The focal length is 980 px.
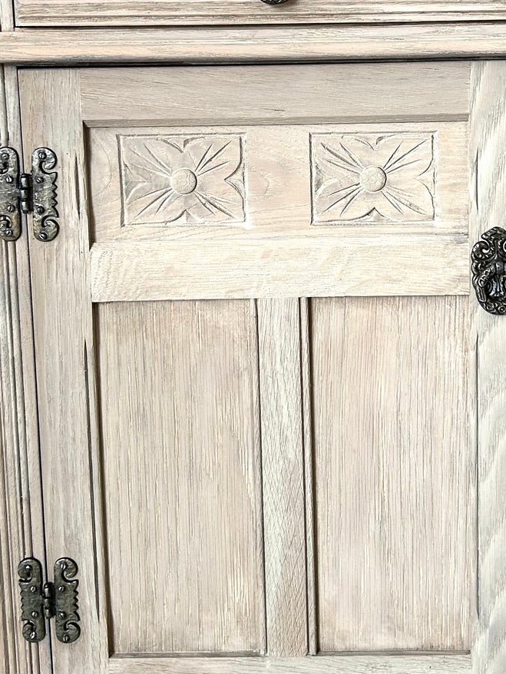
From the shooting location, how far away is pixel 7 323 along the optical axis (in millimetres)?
1025

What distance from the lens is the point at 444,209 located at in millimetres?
969

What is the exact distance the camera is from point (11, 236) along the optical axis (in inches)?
39.3

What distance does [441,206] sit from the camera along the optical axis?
97 cm

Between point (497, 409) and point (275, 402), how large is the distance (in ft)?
0.75

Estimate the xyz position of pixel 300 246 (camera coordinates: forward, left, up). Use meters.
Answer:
(0.98, -0.05, 0.09)

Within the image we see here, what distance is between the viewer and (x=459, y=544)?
106 cm

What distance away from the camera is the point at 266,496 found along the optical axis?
105 centimetres

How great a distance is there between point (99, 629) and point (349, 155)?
1.84 feet

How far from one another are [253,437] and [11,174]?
361mm

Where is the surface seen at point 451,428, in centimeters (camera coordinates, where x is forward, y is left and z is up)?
(103, -20, -9)

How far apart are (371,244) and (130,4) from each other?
13.1 inches

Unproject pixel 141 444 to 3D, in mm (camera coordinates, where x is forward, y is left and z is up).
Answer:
(1052, 114, -107)

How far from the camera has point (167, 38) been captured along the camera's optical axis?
93cm

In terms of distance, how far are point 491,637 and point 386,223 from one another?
0.45 meters

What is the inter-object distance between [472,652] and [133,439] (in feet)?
1.38

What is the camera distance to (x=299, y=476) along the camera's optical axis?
1044mm

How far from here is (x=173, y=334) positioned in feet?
3.34
